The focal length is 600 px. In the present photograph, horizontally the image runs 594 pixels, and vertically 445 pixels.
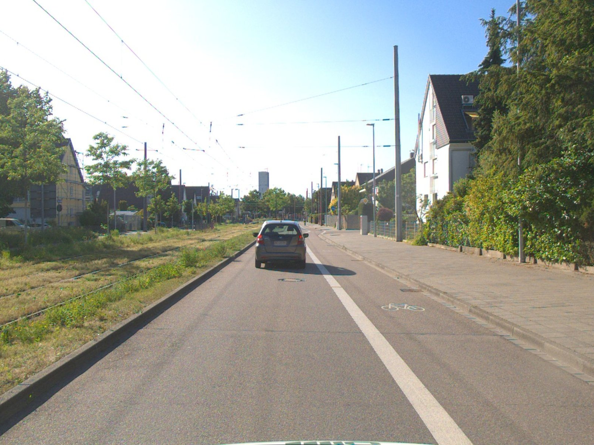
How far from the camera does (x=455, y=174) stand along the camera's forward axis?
4636cm

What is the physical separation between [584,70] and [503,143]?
2.76 m

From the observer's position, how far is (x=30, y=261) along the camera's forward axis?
70.1 ft

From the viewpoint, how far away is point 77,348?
6.58 meters

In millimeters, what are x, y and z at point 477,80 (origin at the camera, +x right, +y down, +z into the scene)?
(6040, -4530, 19956)

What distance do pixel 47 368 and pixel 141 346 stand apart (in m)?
1.68

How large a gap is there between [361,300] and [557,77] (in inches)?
253

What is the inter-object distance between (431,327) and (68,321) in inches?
208

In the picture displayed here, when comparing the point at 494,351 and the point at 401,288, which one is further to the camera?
the point at 401,288

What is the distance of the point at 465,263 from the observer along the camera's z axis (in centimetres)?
1925

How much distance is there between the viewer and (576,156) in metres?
15.3

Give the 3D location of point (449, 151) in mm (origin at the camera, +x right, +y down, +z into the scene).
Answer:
(11834, -5211, 46305)

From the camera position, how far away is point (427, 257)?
2293 cm

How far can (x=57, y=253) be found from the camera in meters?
25.5

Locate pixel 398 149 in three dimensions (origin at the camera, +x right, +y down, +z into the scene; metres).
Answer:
(6.51, -4.47, 38.36)

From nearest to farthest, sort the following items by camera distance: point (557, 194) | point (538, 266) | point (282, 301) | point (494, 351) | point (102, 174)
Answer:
1. point (494, 351)
2. point (282, 301)
3. point (557, 194)
4. point (538, 266)
5. point (102, 174)

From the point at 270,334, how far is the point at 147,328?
1.79 m

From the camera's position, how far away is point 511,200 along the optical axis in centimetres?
1770

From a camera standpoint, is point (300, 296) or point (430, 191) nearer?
point (300, 296)

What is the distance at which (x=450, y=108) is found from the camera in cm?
4867

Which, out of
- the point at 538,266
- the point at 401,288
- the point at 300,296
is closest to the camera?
the point at 300,296

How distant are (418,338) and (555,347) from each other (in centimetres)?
173

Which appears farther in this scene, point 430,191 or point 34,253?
point 430,191
